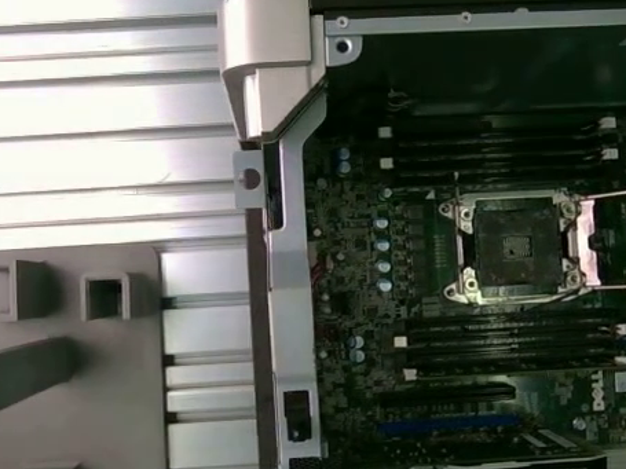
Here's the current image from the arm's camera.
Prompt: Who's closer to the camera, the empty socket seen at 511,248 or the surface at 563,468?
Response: The closer one is the surface at 563,468.

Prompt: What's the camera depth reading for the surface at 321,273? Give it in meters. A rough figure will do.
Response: It's roughly 0.36 metres from the lens.

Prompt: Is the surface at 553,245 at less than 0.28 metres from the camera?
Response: no

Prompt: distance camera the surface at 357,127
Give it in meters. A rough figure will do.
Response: Depth: 0.37 metres.

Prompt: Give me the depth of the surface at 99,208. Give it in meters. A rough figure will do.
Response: The camera is 0.38 metres from the surface at 99,208.

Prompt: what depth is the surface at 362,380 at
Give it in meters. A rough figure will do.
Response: I'd say 0.36 metres.

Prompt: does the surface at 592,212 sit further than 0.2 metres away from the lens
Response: yes

